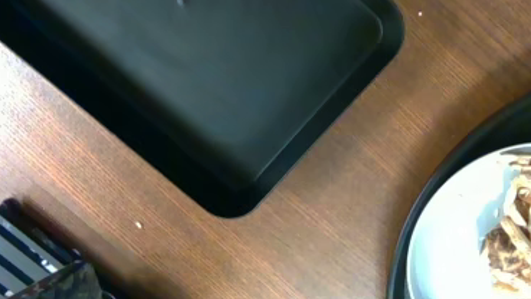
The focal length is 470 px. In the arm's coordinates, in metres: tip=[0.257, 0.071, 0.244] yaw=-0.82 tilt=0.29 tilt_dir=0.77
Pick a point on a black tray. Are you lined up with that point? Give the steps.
Black tray: at (170, 17)
Spot straight below the gripper: (333, 109)
Error right in the picture ~ -0.120 m
Error up in the picture ~ 0.064 m
Picture right, in the arm's axes = (cos(yaw), sin(yaw)) = (cos(-0.82), sin(-0.82)) = (0.682, -0.731)
Picture up, in the arm's axes = (-sin(yaw), cos(yaw)) = (0.731, 0.682)
Move = error right * picture right + error up * picture up = -0.120 * (0.682, -0.731) + 0.064 * (0.731, 0.682) = (-0.035, 0.131) m
New position = tip + move = (0.257, 0.071) + (-0.035, 0.131) = (0.222, 0.202) m
Distance to move = sqrt((-0.035)**2 + 0.131**2) = 0.136 m
Lined up (within 0.02 m)? 0.136 >= 0.02, so no
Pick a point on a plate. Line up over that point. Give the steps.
Plate: at (459, 247)
Spot straight below the gripper: (333, 109)
Error right in the picture ~ 0.099 m
Error up in the picture ~ -0.108 m
Picture right, in the arm's axes = (cos(yaw), sin(yaw)) = (cos(-0.82), sin(-0.82)) = (0.682, -0.731)
Picture up, in the arm's axes = (-sin(yaw), cos(yaw)) = (0.731, 0.682)
Move = error right * picture right + error up * picture up = 0.099 * (0.682, -0.731) + (-0.108) * (0.731, 0.682) = (-0.011, -0.146) m
New position = tip + move = (0.257, 0.071) + (-0.011, -0.146) = (0.246, -0.075) m
Distance to move = sqrt((-0.011)**2 + (-0.146)**2) = 0.146 m
Lined up already (within 0.02 m)? 0.146 >= 0.02, so no
